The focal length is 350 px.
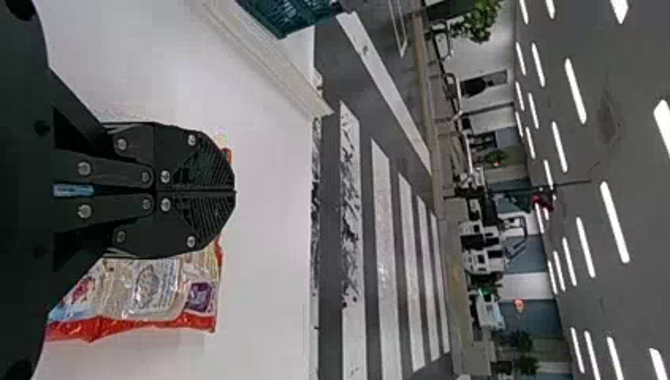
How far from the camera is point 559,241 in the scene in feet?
31.170

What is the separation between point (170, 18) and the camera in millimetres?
359

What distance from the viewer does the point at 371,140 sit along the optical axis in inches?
135.75

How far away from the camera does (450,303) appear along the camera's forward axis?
6.116 m

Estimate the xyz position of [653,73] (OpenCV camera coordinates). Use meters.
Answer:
(3.285, -1.203, 3.462)

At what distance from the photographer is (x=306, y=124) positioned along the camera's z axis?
23.72 inches

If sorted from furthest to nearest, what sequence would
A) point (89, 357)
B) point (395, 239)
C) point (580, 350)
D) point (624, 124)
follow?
point (580, 350)
point (624, 124)
point (395, 239)
point (89, 357)

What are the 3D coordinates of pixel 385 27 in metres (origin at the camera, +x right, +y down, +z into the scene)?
(0.735, -2.354, 4.942)

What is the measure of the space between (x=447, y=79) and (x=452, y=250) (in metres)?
4.766

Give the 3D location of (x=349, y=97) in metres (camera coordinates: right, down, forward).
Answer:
(0.128, -0.826, 3.059)

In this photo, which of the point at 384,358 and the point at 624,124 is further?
the point at 624,124

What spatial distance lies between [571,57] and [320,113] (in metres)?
7.138

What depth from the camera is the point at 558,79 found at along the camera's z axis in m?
7.010

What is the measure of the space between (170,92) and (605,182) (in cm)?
658.4

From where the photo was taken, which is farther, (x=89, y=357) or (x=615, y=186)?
(x=615, y=186)

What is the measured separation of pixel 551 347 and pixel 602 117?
9.493 metres

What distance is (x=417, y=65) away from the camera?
708.0 cm

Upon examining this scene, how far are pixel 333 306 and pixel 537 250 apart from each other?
12490 millimetres

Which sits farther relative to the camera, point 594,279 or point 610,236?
point 594,279

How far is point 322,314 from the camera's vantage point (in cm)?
203.8

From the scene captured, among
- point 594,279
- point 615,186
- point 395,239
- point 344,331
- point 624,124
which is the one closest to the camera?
point 344,331

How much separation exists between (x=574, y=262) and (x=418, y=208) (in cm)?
575.3

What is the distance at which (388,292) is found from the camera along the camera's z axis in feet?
10.454
